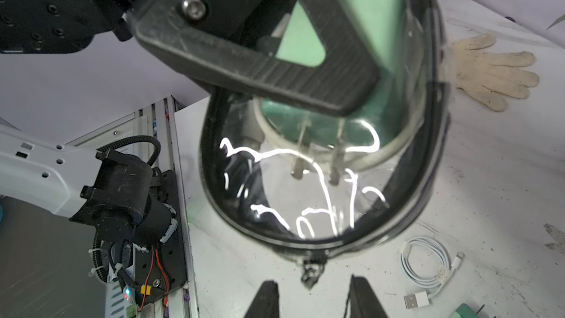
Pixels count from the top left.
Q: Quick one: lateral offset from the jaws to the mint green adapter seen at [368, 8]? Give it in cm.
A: Right 1.7 cm
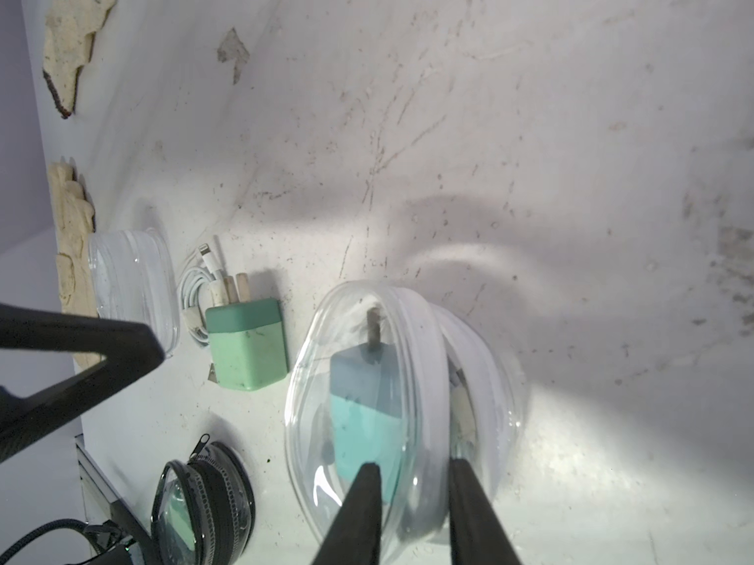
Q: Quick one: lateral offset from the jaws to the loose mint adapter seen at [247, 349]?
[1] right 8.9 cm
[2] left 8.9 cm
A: 2
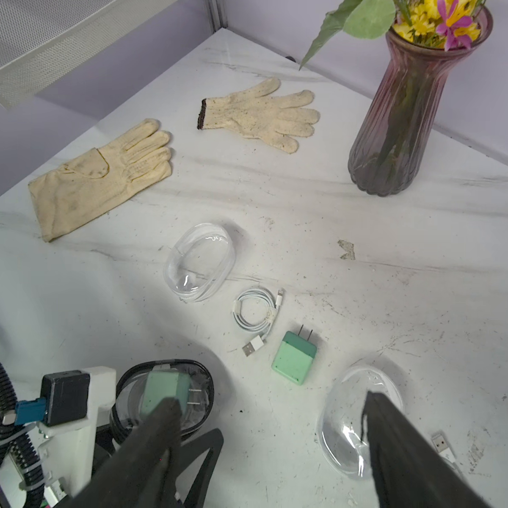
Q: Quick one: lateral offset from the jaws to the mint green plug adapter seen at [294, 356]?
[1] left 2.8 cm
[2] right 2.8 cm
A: 2
